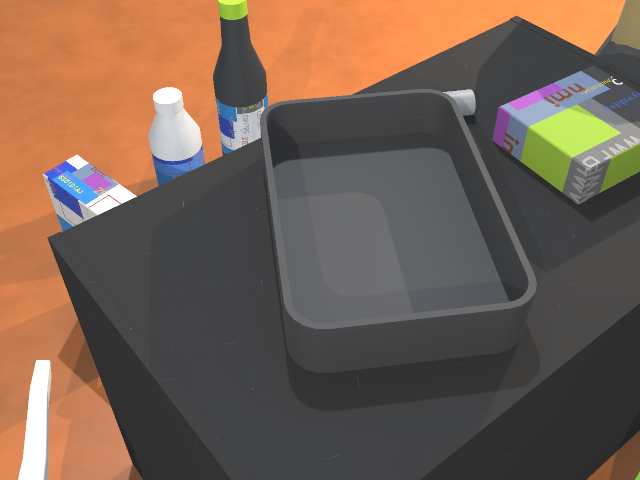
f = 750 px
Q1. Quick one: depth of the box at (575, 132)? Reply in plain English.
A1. Roughly 48.5 centimeters.

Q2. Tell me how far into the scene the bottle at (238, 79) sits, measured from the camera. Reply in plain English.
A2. It's 82.2 centimeters away.

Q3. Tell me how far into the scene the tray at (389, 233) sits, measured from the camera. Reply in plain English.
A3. Roughly 46.0 centimeters.

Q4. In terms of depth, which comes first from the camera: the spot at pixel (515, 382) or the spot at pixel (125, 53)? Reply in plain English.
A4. It's the spot at pixel (515, 382).

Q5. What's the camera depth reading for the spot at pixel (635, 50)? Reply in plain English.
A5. That's 86.7 centimeters.

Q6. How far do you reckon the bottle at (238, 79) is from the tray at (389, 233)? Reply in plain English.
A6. They're about 42.1 centimeters apart.

